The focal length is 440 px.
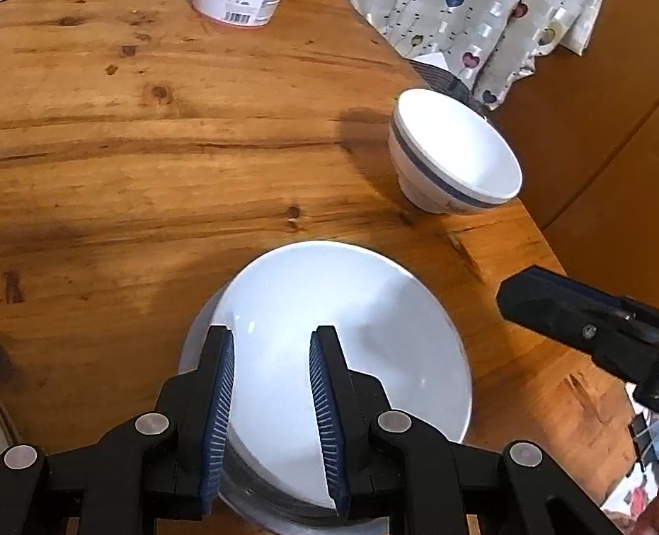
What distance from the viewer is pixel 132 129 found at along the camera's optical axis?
0.853 feet

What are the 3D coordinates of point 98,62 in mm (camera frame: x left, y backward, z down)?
(182, -283, -163)

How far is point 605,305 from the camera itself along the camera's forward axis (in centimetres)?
13.7

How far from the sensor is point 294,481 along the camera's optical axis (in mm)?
130

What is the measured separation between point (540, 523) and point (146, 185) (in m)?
0.25

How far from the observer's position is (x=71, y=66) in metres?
0.27

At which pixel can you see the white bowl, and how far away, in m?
[394,335], 0.189 m

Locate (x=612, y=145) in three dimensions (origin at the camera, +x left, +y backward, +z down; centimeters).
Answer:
(-66.0, -81.4, -25.5)

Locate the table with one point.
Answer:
(59, 151)

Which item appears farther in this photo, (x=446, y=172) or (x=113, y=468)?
(x=446, y=172)

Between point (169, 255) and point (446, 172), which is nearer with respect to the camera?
point (169, 255)

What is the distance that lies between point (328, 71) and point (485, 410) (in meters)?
0.34

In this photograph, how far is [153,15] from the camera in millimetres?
352

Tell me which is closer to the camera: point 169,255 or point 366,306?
point 366,306

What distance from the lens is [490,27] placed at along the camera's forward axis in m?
0.83

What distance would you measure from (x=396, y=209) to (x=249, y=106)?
0.14 m

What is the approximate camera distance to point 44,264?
7.39 inches

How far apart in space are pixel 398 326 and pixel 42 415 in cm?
16.3

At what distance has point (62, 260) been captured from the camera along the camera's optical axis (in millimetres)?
194
